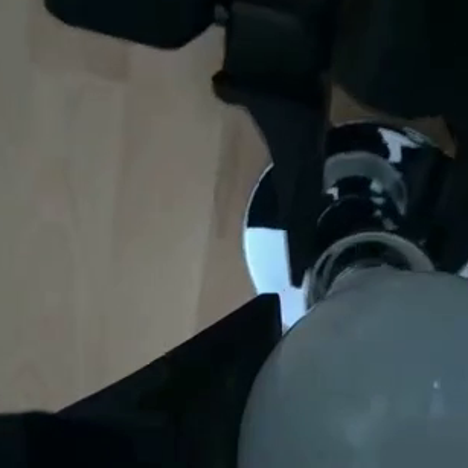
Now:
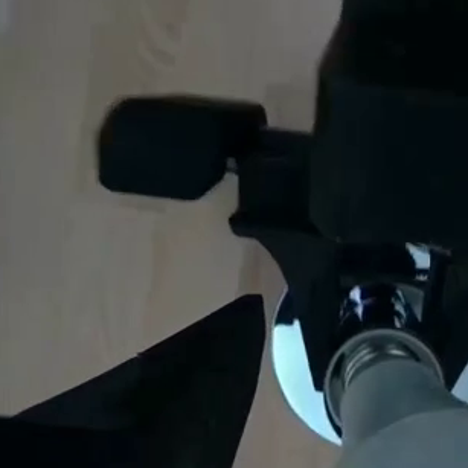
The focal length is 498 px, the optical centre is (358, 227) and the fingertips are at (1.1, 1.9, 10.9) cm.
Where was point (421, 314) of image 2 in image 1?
[406, 218]
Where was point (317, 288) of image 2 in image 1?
[303, 177]
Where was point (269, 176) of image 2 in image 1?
[263, 32]
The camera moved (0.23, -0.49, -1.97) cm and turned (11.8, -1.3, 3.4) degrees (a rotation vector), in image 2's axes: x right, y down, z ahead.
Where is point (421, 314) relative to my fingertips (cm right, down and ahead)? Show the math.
Same point in image 1: (406, 218)
Lens distortion: small
With the camera's turn undone = (406, 218) rotated by (-11.8, 1.3, -3.4) degrees = (421, 318)
Shift in y = 318 - 314 = 4 px, too small to triangulate
Depth: about 18.7 cm
Right of the camera = (x - centre x) * depth / focal length = (421 - 358) * 18.7 / 498 = 2.4 cm
Down from the camera = (y - centre y) * depth / focal length = (314 - 227) * 18.7 / 498 = 3.3 cm
Offset = (right, down, depth) - fingertips = (2.4, 3.3, 18.7) - (1.1, 1.9, 10.9) = (1.3, 1.4, 7.8) cm
Would the fingertips close on that exact spot? no
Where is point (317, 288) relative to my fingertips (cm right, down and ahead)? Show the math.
Same point in image 1: (303, 177)
Lens distortion: small
With the camera's turn undone = (303, 177) rotated by (-11.8, 1.3, -3.4) degrees = (315, 283)
Shift in y = 283 - 288 = -5 px, too small to triangulate
Depth: about 17.2 cm
Right of the camera = (x - centre x) * depth / focal length = (317 - 358) * 17.2 / 498 = -1.4 cm
Down from the camera = (y - centre y) * depth / focal length = (288 - 227) * 17.2 / 498 = 2.1 cm
Offset = (right, down, depth) - fingertips = (-1.4, 2.1, 17.2) - (1.1, 1.9, 10.9) = (-2.5, 0.2, 6.3) cm
Would the fingertips close on that exact spot? no
